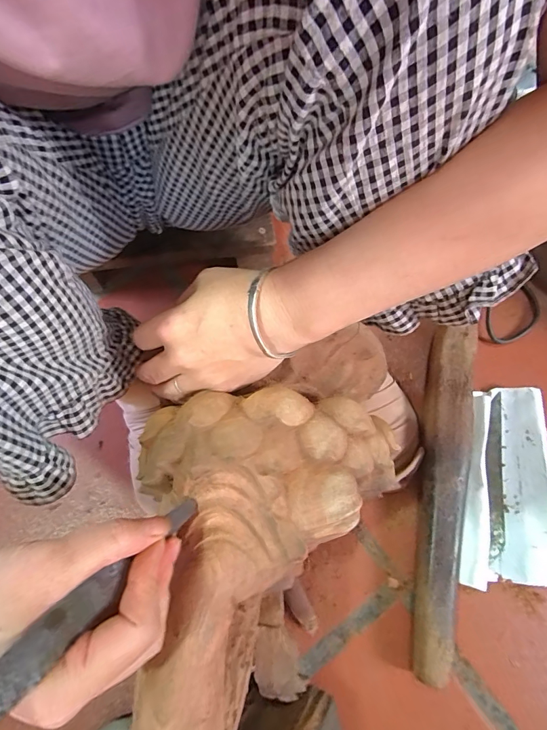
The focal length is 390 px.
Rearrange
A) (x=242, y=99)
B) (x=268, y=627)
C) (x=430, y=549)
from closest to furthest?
(x=242, y=99)
(x=268, y=627)
(x=430, y=549)

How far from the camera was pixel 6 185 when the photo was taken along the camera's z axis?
0.608 feet

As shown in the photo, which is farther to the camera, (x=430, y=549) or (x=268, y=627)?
(x=430, y=549)

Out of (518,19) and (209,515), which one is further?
(209,515)

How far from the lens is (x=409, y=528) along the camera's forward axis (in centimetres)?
42.9

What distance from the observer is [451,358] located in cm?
45.8

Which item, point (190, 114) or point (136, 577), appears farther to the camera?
point (190, 114)

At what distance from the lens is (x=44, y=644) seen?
0.17m

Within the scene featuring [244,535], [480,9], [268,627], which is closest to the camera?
[480,9]

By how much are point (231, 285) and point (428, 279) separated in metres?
0.12

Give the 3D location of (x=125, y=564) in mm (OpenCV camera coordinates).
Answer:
(-78, 105, 204)

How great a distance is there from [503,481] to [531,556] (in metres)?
0.08

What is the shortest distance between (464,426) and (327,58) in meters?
0.38

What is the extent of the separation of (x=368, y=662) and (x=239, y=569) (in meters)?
0.26

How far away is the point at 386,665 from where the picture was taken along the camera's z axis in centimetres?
38.4

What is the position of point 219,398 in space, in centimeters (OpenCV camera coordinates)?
(-3.6, 2.2, 26.1)

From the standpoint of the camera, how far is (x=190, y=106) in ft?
0.81

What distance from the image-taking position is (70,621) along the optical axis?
0.18 metres

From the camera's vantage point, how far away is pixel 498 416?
46.8 centimetres

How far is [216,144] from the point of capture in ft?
0.85

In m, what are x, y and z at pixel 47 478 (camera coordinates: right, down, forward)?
(-0.149, 0.074, 0.255)

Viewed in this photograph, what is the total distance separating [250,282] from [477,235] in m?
0.13

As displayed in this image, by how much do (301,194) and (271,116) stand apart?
1.59 inches
